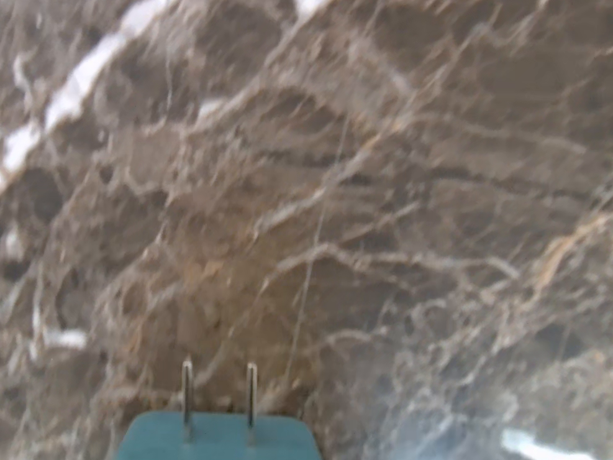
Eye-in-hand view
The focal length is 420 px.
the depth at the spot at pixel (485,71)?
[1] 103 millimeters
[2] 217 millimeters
[1] 103 millimeters
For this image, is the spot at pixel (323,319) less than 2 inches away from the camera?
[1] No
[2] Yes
[1] No
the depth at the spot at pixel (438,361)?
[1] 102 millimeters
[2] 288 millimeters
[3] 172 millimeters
[1] 102 millimeters
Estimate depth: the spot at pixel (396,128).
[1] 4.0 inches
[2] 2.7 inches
[1] 4.0 inches
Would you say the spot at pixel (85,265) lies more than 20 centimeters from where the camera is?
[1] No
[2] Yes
[1] No
